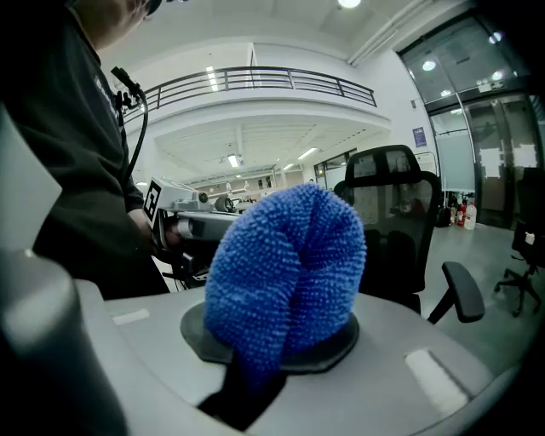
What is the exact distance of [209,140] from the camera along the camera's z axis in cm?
265.3

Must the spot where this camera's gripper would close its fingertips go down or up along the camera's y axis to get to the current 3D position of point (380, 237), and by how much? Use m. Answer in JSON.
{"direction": "down", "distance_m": 0.064}

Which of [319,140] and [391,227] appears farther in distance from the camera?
[319,140]

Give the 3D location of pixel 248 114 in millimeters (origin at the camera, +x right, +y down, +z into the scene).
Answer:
(-370, -1539, 1715)

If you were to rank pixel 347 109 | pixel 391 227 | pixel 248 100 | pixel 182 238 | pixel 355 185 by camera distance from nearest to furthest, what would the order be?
pixel 182 238 < pixel 391 227 < pixel 355 185 < pixel 248 100 < pixel 347 109

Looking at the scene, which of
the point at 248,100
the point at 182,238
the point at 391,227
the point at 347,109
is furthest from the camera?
the point at 347,109

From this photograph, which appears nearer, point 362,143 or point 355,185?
point 355,185

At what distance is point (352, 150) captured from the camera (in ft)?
13.596

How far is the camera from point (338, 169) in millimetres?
5121

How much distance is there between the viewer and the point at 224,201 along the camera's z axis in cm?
112.7

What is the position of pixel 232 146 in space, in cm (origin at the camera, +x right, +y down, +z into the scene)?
(-107.1, -177.4, 316.9)

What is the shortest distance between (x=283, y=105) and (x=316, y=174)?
169.04 inches

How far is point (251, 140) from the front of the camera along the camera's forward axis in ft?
9.995

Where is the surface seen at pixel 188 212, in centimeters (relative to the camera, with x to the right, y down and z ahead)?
(-10.5, 0.0, 14.6)

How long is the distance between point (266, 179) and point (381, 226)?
5.890 ft

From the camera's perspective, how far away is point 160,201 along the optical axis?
135 mm

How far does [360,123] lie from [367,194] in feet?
9.865

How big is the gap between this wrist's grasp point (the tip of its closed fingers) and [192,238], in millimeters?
97

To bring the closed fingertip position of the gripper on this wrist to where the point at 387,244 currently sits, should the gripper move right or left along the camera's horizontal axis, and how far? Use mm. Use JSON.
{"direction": "right", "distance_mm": 546}

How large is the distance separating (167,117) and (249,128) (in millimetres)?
1628

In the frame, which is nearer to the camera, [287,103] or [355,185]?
[355,185]

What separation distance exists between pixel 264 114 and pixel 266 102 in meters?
0.235

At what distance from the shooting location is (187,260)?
0.151m

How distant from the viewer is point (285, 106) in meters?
1.811

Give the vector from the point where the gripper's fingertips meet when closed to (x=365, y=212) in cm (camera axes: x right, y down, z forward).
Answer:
(47.6, -5.4, 45.4)

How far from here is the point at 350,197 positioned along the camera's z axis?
2.022ft
